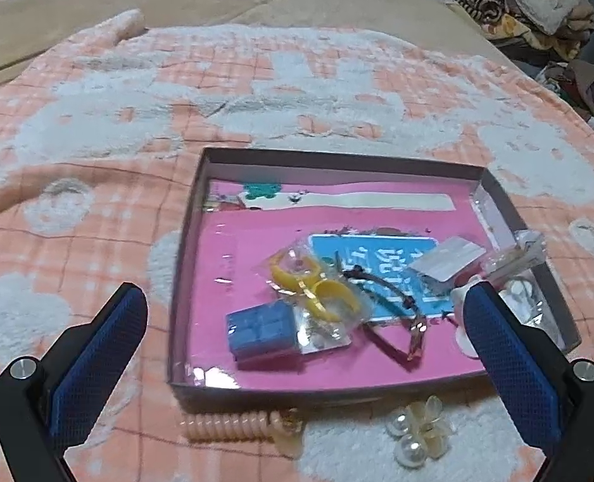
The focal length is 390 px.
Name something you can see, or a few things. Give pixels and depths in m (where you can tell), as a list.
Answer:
- shallow box (186,284): 0.275 m
- small blue box (262,329): 0.240 m
- orange blanket (18,253): 0.284 m
- peach coil hair tie (227,427)
- pearl clip (418,437): 0.220 m
- dark bracelet (392,322)

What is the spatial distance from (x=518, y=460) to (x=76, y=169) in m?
0.46

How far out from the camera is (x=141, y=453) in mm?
204

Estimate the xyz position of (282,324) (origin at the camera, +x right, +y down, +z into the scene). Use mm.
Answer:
(-9, 52, 239)

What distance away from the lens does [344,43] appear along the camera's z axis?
684 mm

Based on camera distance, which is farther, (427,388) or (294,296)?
(294,296)

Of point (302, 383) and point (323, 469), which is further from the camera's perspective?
point (302, 383)

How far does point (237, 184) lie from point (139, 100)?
21.4 centimetres

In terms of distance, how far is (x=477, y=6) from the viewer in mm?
1281

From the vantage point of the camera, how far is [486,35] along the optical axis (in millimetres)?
1347

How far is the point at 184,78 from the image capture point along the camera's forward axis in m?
0.52

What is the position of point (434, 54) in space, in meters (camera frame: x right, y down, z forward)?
(0.278, -0.367, 0.683)

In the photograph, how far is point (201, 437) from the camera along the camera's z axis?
0.703 feet

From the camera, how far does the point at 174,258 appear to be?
30.7 centimetres

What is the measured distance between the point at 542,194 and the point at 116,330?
497mm

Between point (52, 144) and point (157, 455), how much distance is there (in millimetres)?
361

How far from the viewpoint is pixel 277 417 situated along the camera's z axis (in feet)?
0.71

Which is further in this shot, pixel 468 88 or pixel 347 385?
pixel 468 88
